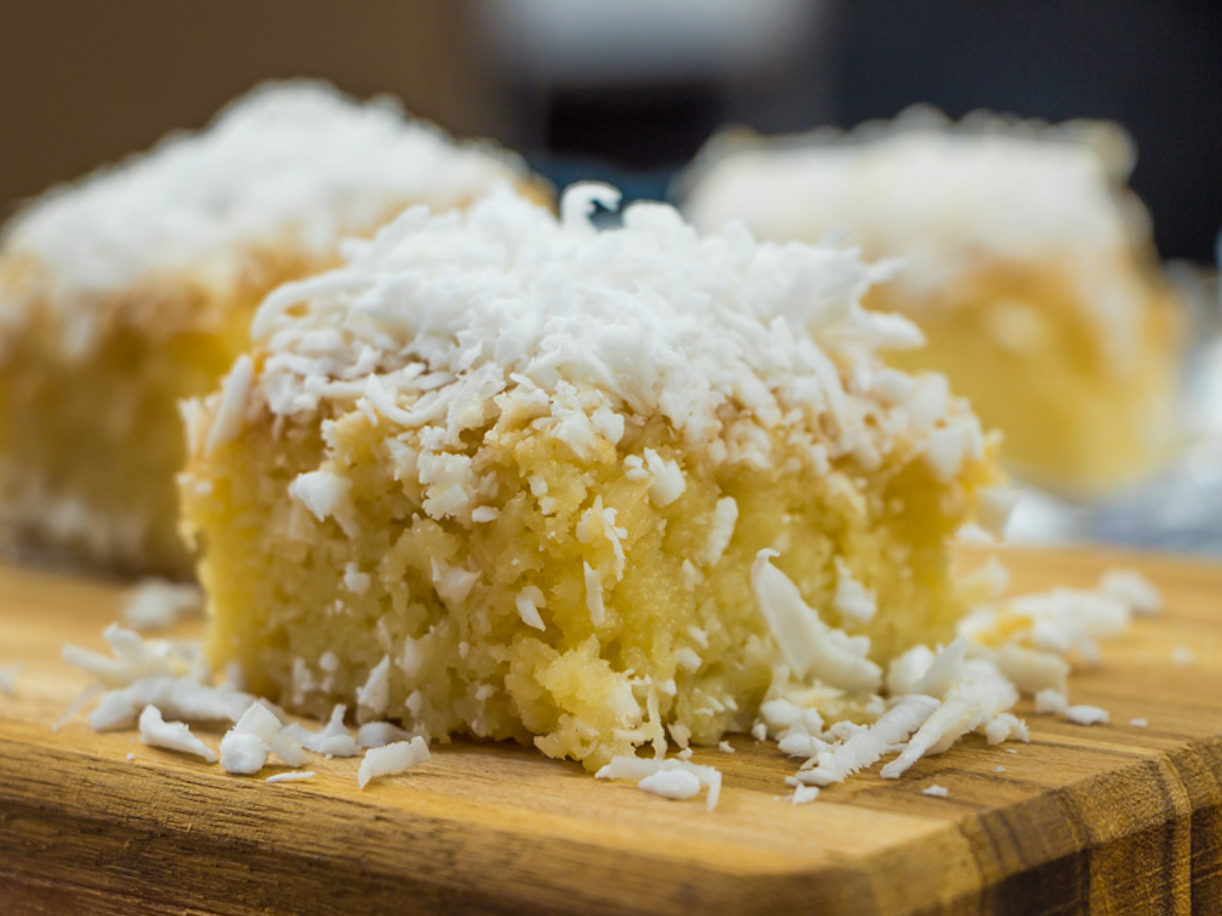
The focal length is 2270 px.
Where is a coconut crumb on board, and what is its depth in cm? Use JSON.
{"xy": [668, 785], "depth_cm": 17.8}
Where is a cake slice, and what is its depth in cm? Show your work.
Location: (576, 478)
Endpoints: (182, 489), (994, 466)
Apparent size = sqrt((994 - 182)**2 + (489 - 466)**2) = 812 px
Real size ~ 7.2 cm
Distance from the camera = focal length * real size / apparent size = 2270 * 7.2 / 812 = 20.1 cm
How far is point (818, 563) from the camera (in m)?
0.206
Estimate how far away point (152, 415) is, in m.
0.283
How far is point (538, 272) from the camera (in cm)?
20.7
